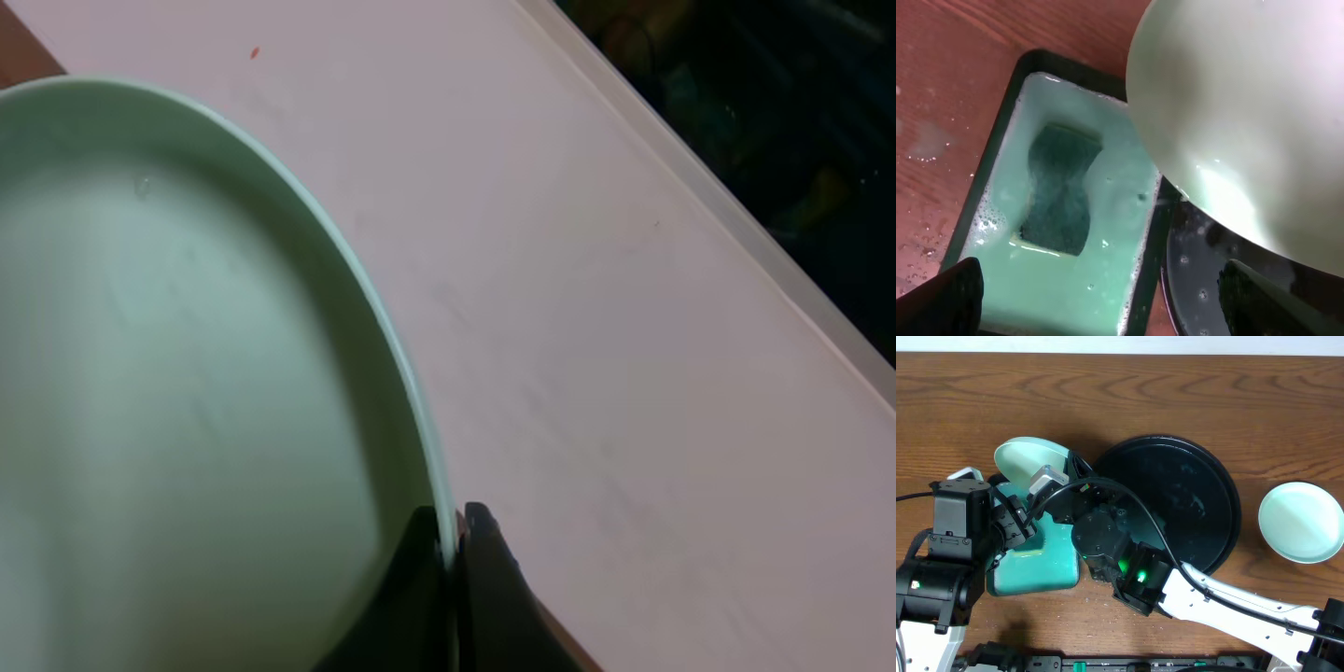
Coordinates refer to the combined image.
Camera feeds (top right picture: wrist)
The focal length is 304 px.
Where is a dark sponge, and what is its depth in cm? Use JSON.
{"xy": [1062, 191], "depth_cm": 30.5}
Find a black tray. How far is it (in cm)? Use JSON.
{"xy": [1211, 294], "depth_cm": 33.2}
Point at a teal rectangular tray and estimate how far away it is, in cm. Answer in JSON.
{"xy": [998, 139], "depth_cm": 29.8}
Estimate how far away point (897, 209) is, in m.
0.274
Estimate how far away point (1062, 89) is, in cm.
31.8
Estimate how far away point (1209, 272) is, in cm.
33.4
